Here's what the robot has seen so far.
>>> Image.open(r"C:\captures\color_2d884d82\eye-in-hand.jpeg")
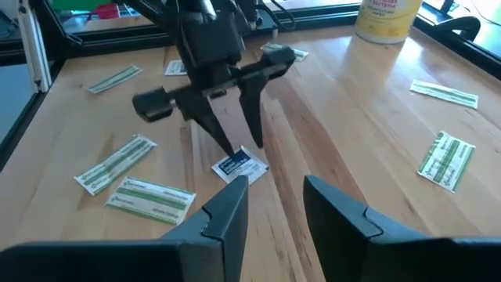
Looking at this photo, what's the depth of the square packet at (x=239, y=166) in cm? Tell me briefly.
I'd say 30.0 cm.
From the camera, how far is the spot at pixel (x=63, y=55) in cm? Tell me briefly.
I'd estimate 48.0 cm.
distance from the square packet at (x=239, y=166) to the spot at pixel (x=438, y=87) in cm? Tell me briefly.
About 34.4 cm.
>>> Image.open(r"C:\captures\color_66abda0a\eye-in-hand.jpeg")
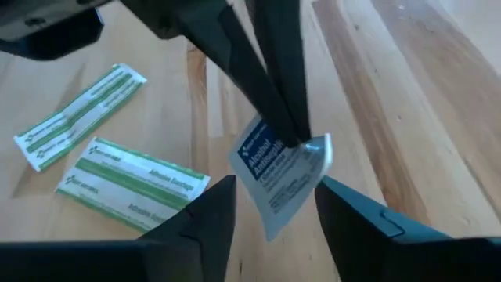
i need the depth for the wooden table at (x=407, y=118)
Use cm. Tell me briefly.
It's about 14.2 cm away.
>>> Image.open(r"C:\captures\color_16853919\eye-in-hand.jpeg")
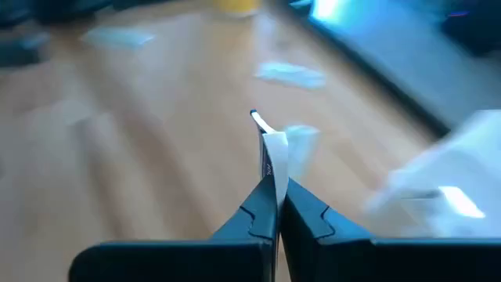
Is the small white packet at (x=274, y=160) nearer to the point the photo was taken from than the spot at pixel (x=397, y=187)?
Yes
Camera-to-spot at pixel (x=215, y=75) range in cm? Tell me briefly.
Estimated at 36.9 cm.
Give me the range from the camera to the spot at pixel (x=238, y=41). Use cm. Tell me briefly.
Maybe 42.1 cm.
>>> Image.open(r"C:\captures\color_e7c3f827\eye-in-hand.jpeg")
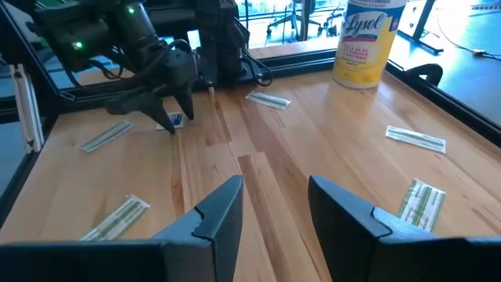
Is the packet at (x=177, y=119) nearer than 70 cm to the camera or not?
Yes
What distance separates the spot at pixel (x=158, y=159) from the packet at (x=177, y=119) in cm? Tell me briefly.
About 10.2 cm, straight-line.
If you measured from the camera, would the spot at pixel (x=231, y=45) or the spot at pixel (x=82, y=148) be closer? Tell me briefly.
The nearer one is the spot at pixel (x=82, y=148).
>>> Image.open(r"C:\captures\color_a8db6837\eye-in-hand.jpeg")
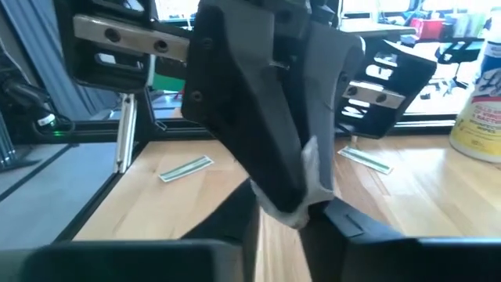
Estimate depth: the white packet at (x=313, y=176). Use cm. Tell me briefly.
The camera is 7.2 cm from the white packet at (x=313, y=176).
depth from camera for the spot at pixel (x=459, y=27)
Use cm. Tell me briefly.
The camera is 177.0 cm from the spot at pixel (x=459, y=27).
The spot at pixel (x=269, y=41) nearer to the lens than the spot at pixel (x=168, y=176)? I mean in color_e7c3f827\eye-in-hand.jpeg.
No
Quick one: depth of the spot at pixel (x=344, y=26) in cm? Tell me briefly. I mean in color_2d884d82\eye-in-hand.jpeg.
55.5 cm or so.
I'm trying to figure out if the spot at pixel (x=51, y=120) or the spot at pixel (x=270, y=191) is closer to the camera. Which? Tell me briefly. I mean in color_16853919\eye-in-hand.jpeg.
I'd say the spot at pixel (x=270, y=191).
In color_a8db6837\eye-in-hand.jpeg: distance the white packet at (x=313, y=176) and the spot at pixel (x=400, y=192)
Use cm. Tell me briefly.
About 34.8 cm, straight-line.
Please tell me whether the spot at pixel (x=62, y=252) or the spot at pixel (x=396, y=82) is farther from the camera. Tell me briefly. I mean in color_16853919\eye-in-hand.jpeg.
The spot at pixel (x=396, y=82) is the more distant one.
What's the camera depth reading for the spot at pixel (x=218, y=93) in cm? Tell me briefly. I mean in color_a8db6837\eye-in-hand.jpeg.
Looks like 10.7 cm.
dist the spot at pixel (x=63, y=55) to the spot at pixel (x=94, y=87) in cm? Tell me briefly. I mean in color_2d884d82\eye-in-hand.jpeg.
Straight line: 13.9 cm.
